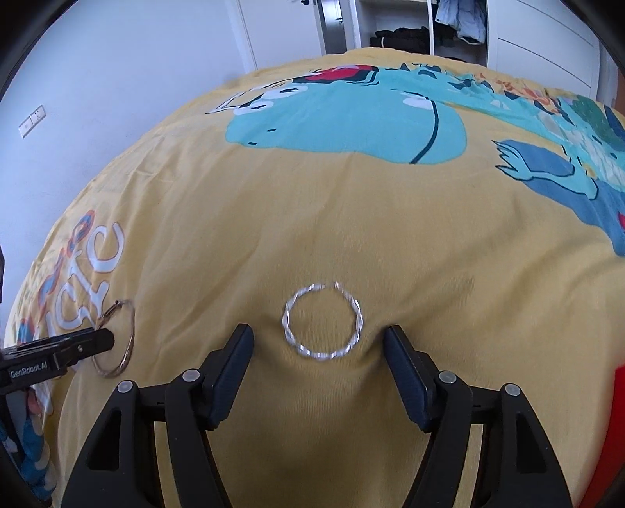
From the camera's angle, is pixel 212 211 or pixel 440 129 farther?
pixel 440 129

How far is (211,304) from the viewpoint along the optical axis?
5.12 inches

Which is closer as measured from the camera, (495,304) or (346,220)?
(495,304)

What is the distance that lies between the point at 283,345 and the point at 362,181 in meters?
0.123

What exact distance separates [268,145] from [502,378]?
26.7 centimetres

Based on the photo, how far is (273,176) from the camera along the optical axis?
18.6 centimetres

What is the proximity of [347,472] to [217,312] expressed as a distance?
10.7 centimetres

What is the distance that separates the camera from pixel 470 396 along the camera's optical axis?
5.8 cm

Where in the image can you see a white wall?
(117, 98)

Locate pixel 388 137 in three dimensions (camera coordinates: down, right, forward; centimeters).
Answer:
(-12.5, 6.8, 20.2)

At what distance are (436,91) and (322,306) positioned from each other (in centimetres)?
40.5

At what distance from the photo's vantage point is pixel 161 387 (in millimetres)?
67

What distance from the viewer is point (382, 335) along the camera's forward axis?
10.5 cm

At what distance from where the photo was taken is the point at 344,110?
255mm

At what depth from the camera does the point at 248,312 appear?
123 millimetres

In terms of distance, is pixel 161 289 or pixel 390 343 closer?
pixel 390 343

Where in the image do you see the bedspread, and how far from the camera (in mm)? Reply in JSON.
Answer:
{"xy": [352, 219], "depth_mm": 145}

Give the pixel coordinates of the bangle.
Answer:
(132,332)

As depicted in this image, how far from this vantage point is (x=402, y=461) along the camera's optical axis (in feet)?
0.235

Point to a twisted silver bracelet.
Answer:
(322, 356)

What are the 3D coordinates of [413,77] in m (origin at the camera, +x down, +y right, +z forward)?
(-0.369, 0.186, 0.334)
